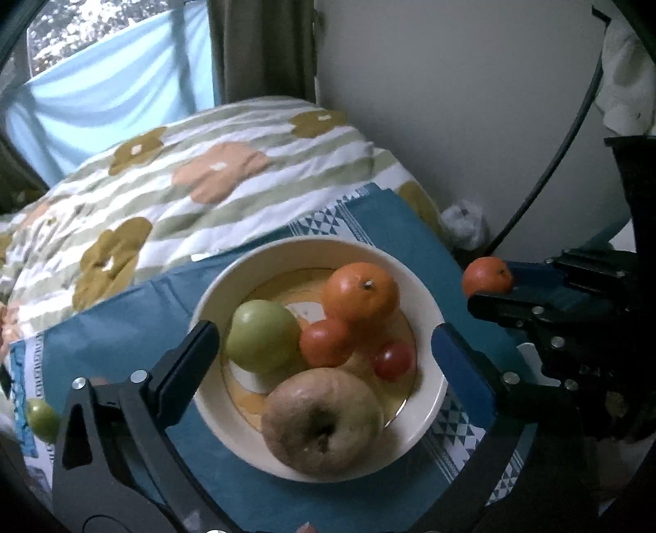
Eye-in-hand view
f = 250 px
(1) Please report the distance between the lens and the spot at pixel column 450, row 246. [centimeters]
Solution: 66.8 centimeters
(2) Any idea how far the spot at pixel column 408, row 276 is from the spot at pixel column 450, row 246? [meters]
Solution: 0.546 meters
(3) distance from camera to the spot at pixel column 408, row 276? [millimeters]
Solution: 206 millimeters
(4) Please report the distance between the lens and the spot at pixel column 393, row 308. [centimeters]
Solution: 17.7 centimeters
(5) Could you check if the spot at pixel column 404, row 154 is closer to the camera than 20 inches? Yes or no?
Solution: no
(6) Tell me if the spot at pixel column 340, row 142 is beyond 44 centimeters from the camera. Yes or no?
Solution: yes
